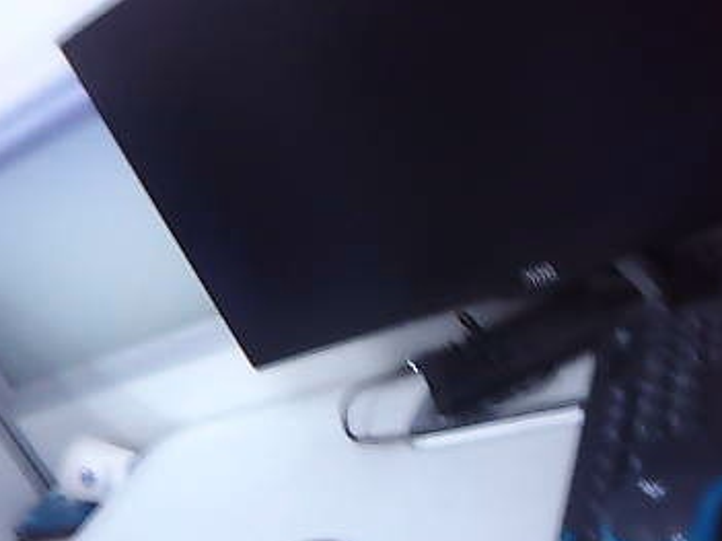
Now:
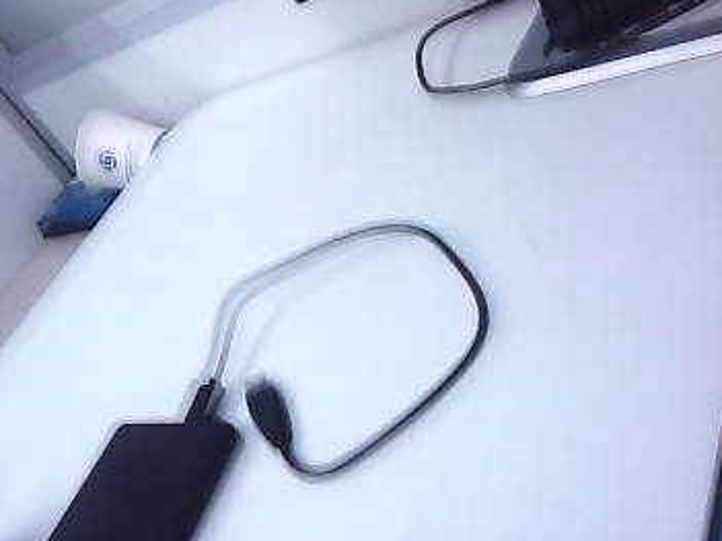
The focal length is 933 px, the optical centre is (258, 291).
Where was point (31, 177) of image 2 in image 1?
[15, 490]
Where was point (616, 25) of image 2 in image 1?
[477, 399]
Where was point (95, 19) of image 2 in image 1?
[88, 364]
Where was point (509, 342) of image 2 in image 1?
out of view
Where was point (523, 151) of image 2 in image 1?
[416, 488]
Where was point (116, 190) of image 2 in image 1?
[93, 503]
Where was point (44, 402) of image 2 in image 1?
out of view
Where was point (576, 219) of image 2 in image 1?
[450, 539]
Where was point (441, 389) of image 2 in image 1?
out of view
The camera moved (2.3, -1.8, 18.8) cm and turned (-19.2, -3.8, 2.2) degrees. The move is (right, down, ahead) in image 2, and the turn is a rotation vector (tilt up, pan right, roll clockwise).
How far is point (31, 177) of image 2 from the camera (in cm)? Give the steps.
Same point in image 1: (15, 490)
Lens distortion: small
Corrected for the turn = (15, 490) rotated by (19.2, 3.8, -2.2) degrees = (85, 181)
Parallax in x = 85 − 31 = 54 px
Pixels from centre = 85 − 258 = -173 px
Depth = (focal length × move right − pixels from centre × move ahead) / parallax = (933 × 2.3 − (-173) × 18.8) / 54 = (2145.9 − (-3252.4)) / 54 = 5398.3 / 54 = 100.0 cm
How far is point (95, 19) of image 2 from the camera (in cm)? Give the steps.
Same point in image 1: (88, 364)
Lens distortion: small
Corrected for the turn = (88, 364) rotated by (19.2, 3.8, -2.2) degrees = (145, 52)
Parallax in x = 145 − 95 = 50 px
Pixels from centre = 145 − 258 = -113 px
Depth = (focal length × move right − pixels from centre × move ahead) / parallax = (933 × 2.3 − (-113) × 18.8) / 50 = (2145.9 − (-2124.4)) / 50 = 4270.3 / 50 = 85.4 cm
